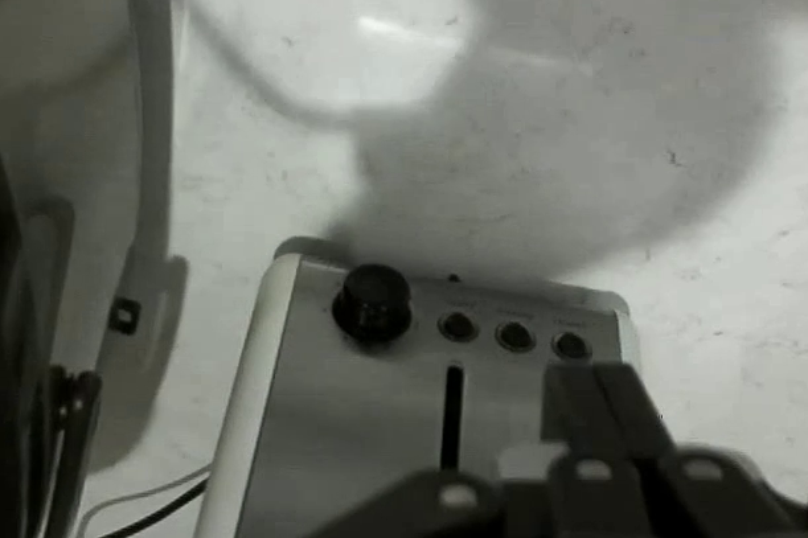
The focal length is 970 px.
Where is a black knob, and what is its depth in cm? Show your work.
Position in the image: (370, 304)
Endpoints: (372, 265), (372, 348)
Span in the image = 348 - 265 = 83 px
Real span ~ 3.1 cm
Depth = focal length * real span / span in the image = 970 * 3.1 / 83 = 36.2 cm
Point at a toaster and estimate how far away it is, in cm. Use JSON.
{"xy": [349, 426], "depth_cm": 32.9}
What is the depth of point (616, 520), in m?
0.116
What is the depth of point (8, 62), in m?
0.208
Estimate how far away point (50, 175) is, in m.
0.236
